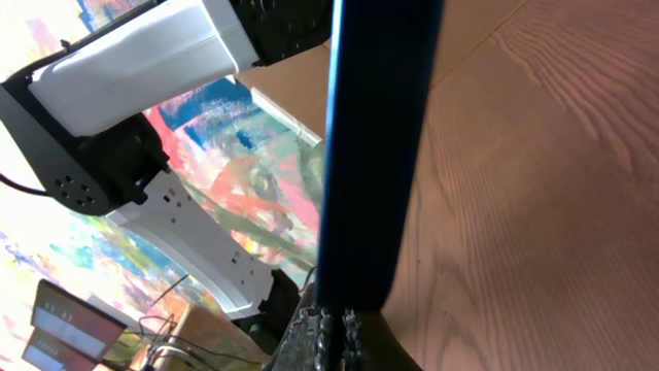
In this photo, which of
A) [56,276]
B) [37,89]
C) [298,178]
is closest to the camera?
[37,89]

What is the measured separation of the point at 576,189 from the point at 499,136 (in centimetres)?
16.8

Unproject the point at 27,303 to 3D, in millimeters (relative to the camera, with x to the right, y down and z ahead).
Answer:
(-1565, 625, 1732)

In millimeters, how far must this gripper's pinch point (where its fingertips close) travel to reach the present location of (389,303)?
416

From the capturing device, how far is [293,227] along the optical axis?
1.18 metres

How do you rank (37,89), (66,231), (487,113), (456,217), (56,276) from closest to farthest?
(37,89)
(456,217)
(487,113)
(66,231)
(56,276)

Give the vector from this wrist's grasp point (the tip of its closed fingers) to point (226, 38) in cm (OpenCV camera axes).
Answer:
(-6.3, -12.6, 11.4)

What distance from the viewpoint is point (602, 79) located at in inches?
15.68

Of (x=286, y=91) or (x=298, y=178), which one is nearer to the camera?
(x=286, y=91)

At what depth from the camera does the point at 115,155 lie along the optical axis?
0.970 ft

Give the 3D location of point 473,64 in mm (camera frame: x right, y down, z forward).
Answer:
(312, -254, 707)

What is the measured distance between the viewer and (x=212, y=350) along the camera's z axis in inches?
56.61

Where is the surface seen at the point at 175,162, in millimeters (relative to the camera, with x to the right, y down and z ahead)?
(-489, -70, 1081)

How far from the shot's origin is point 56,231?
142.4 cm

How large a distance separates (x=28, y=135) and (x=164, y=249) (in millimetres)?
151

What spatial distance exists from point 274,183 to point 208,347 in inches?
33.90

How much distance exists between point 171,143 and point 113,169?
819 millimetres

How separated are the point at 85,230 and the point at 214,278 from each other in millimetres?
1366

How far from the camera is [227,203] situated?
3.771ft

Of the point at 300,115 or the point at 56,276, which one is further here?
the point at 56,276

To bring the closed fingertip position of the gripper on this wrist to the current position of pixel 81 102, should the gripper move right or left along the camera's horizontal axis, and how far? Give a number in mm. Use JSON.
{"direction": "left", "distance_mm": 184}

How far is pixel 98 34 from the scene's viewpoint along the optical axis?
0.23 metres

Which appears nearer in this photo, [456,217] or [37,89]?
[37,89]

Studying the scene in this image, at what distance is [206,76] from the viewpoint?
234 mm

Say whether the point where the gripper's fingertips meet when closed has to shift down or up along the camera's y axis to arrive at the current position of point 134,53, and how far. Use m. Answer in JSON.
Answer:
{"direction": "up", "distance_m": 0.124}

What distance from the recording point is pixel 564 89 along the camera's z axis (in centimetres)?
44.1

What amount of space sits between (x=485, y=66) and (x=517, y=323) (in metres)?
0.52
